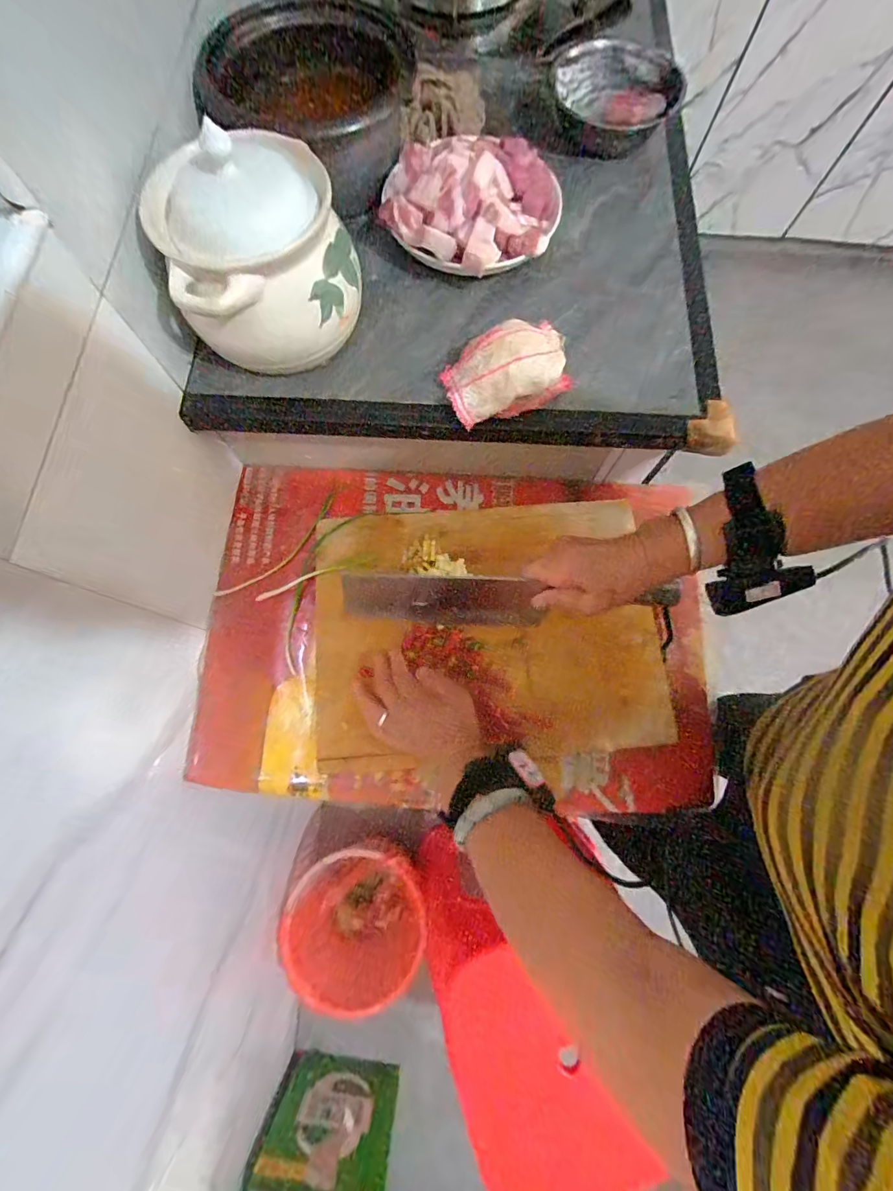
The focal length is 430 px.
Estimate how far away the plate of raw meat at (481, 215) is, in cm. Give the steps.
Edges: (379, 206), (563, 207)
Actual size ≈ 20.2 cm
Size in pixels = sqrt((563 - 379)^2 + (207 - 206)^2) = 184 px
Distance = focal length * actual size / size in pixels = 430 * 20.2 / 184 = 47.2 cm
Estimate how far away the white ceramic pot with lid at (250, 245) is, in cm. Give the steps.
Edges: (250, 129), (250, 372)
Actual size ≈ 22.5 cm
Size in pixels = 372 - 129 = 243 px
Distance = focal length * actual size / size in pixels = 430 * 22.5 / 243 = 39.8 cm
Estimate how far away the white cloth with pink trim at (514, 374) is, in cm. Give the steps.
Edges: (445, 392), (564, 349)
Actual size ≈ 12.7 cm
Size in pixels = sqrt((564 - 445)^2 + (392 - 349)^2) = 127 px
Distance = focal length * actual size / size in pixels = 430 * 12.7 / 127 = 43.0 cm
